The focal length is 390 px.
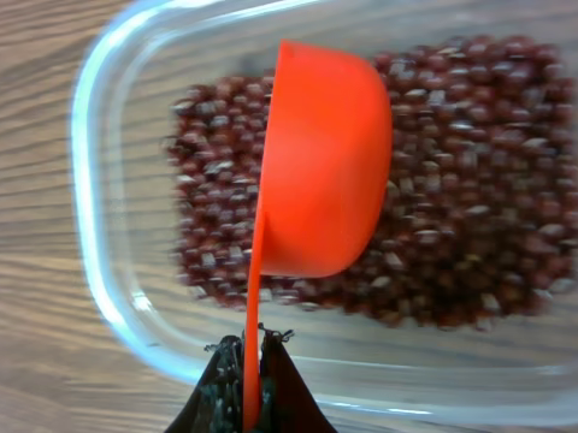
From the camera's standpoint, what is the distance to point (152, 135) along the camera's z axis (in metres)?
0.191

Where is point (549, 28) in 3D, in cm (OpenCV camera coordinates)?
(9.4, -6.8, 14.7)

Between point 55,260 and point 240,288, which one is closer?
point 240,288

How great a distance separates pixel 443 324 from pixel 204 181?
0.316 ft

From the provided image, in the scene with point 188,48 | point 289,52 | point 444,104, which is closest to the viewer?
point 289,52

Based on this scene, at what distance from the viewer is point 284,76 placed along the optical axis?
99 millimetres

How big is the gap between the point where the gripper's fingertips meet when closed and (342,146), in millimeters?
55

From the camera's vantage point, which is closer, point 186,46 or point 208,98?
point 208,98

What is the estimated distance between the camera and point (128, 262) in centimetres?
20.3

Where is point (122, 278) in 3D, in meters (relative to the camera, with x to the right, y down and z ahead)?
(-0.090, 0.034, 0.205)

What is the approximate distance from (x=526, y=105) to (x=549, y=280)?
0.174 feet

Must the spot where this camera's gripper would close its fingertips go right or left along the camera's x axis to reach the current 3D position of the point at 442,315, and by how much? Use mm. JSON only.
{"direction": "right", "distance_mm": 54}

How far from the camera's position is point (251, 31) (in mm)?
173

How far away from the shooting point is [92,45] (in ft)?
0.639

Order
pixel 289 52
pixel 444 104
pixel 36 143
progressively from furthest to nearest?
pixel 36 143, pixel 444 104, pixel 289 52

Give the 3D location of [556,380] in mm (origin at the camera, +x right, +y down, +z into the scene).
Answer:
(104, 64, 159)

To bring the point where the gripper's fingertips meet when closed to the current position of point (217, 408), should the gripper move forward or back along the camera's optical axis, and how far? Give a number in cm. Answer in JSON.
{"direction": "back", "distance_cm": 3.6}

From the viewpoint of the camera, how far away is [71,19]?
0.196 meters

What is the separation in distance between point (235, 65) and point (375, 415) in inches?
6.73

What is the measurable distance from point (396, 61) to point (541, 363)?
0.129m

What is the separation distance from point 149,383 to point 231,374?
0.164 m

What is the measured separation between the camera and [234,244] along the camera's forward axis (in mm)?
147

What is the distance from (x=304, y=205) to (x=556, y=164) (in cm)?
8.1

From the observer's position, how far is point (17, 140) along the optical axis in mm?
214

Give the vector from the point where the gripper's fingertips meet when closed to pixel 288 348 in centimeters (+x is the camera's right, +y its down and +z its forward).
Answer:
(0.7, 2.8, 9.0)

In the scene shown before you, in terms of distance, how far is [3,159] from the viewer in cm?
21.8

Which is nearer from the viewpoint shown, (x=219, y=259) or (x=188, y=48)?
(x=219, y=259)
